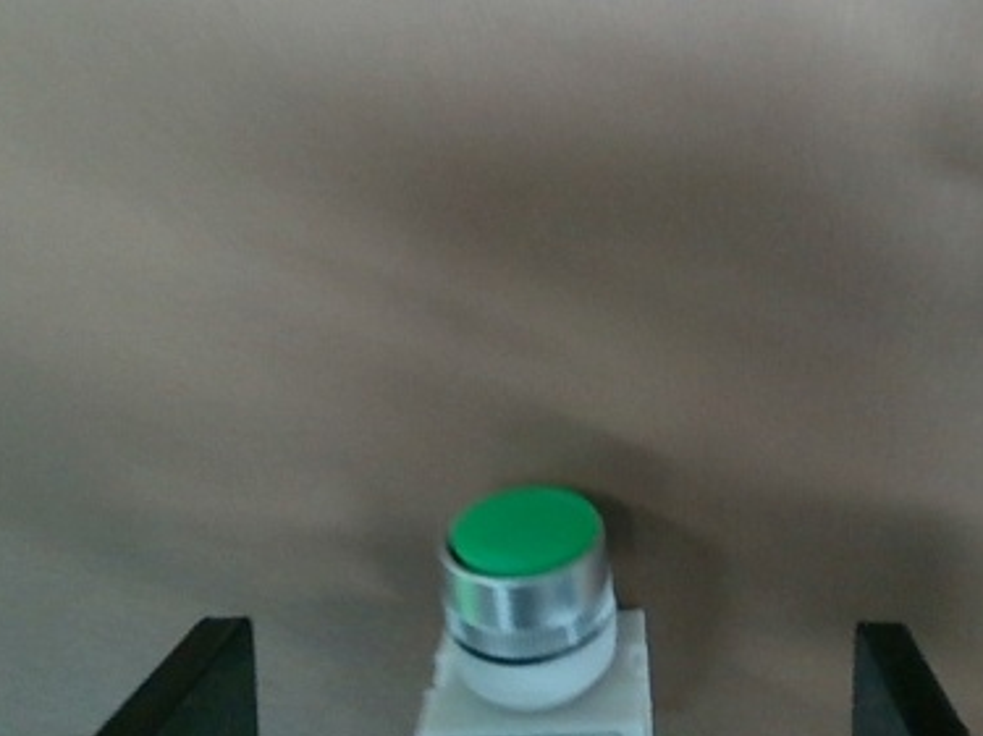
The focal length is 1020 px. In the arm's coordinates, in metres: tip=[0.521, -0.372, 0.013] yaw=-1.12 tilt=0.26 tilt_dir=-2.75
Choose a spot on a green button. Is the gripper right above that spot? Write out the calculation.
Green button: pixel (528, 530)
Going straight down, the gripper lands at: (557, 644)
Error right in the image ≈ -0.006 m
Error up in the image ≈ 0.016 m
Image right, in the arm's axes = (cos(yaw), sin(yaw)) = (cos(-1.12), sin(-1.12)) = (0.436, -0.900)
Image up, in the arm's axes = (-sin(yaw), cos(yaw)) = (0.900, 0.436)
Move = error right × image right + error up × image up = -0.006 × (0.436, -0.900) + 0.016 × (0.900, 0.436) = (0.012, 0.012) m
Goal = tip + move = (0.521, -0.372) + (0.012, 0.012) = (0.533, -0.360) m
Length of the move = √(0.012² + 0.012²) = 0.017 m
Lined up (within 0.02 m)? 0.017 < 0.02, so yes
